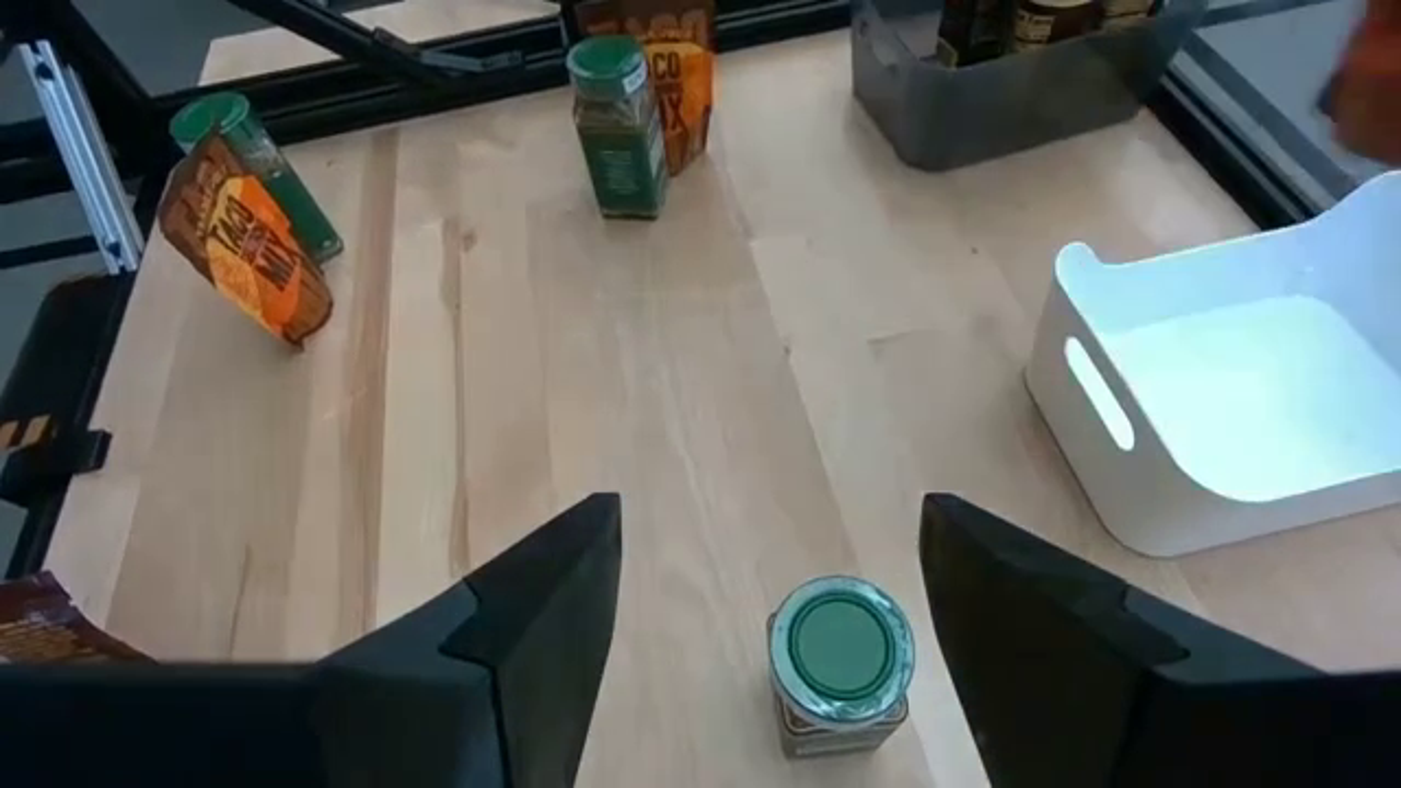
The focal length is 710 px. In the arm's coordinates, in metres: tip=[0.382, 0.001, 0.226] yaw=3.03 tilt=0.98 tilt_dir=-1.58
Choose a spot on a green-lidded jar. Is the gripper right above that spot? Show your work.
Green-lidded jar: at (839, 655)
Spot straight below the gripper: (801, 697)
Offset right in the picture ≈ 0.012 m
Offset up in the picture ≈ 0.011 m
Picture right, in the arm's axes = (cos(yaw), sin(yaw)) = (cos(3.03), sin(3.03)) = (-0.994, 0.111)
Picture up, in the arm's axes = (-sin(yaw), cos(yaw)) = (-0.111, -0.994)
Move = offset right × picture right + offset up × picture up = 0.012 × (-0.994, 0.111) + 0.011 × (-0.111, -0.994) = (-0.013, -0.010) m
Target = tip + move = (0.382, 0.001) + (-0.013, -0.010) = (0.369, -0.009) m
Length of the move = √((-0.013)² + (-0.010)²) = 0.016 m
Lined up (within 0.02 m)? 0.016 < 0.02, so yes
